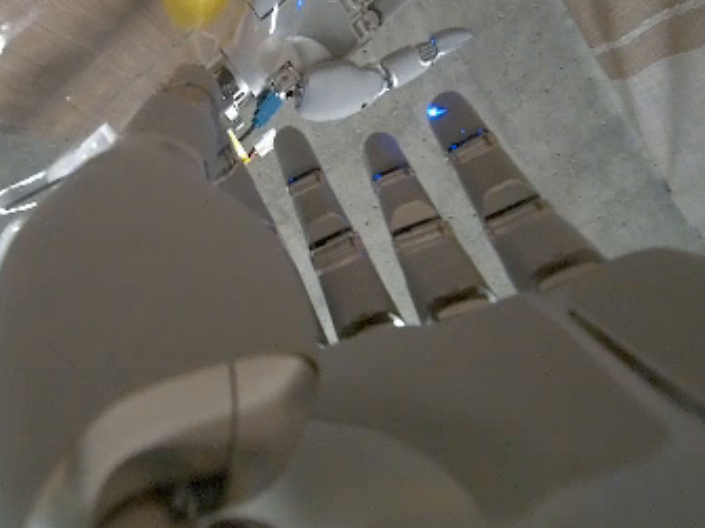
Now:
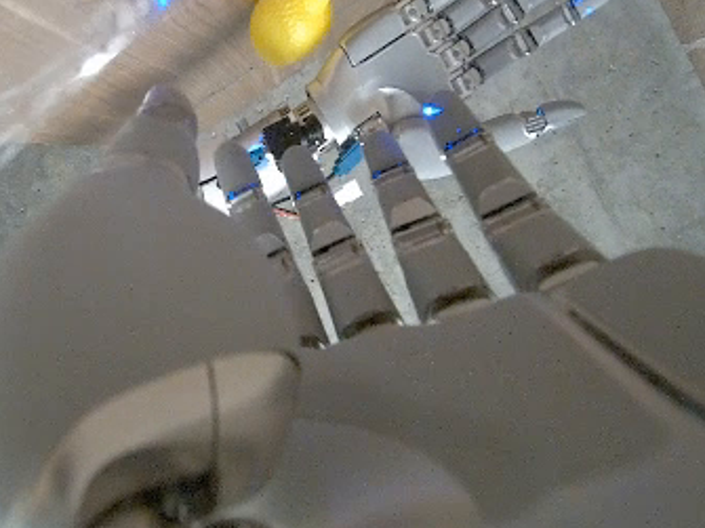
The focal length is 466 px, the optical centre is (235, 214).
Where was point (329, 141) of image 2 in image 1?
[246, 95]
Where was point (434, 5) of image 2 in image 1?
out of view
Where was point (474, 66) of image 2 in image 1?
[372, 8]
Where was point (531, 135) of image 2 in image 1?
[419, 62]
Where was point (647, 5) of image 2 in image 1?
out of view
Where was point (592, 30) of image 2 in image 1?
out of view
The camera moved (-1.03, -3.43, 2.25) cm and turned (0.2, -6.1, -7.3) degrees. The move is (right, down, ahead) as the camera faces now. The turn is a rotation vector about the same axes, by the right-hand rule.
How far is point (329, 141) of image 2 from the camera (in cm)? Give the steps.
In image 1: (246, 95)
Lens distortion: small, but non-square pixels can throw off triangulation
Estimated depth: about 33.9 cm
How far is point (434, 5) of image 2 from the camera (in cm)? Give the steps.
In image 1: out of view, so can't triangulate
Estimated depth: about 32.6 cm
